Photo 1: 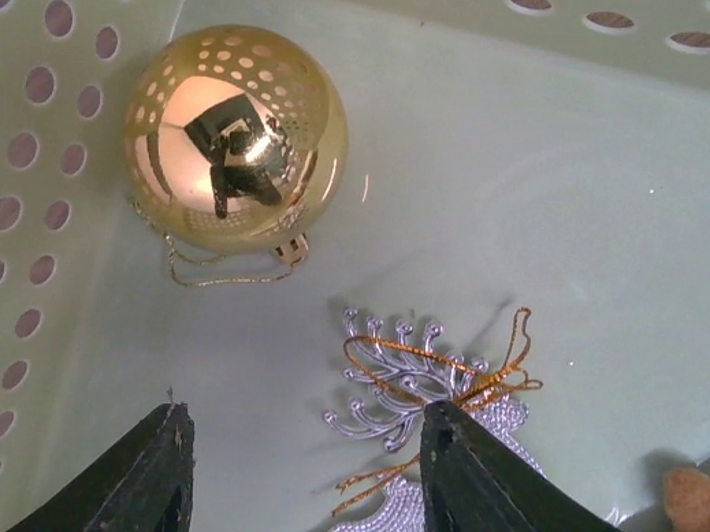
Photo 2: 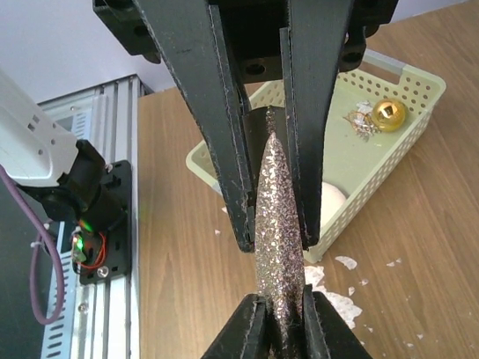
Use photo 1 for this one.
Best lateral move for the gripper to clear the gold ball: right.
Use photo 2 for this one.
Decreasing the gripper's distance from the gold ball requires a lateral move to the right.
